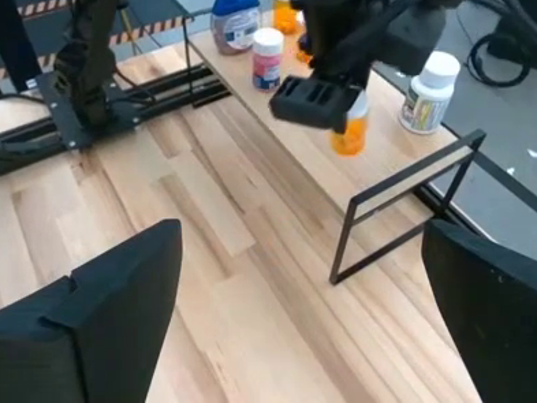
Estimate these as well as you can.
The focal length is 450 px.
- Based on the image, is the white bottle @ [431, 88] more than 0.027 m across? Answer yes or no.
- Yes.
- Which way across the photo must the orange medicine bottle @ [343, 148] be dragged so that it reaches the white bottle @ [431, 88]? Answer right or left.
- Right.
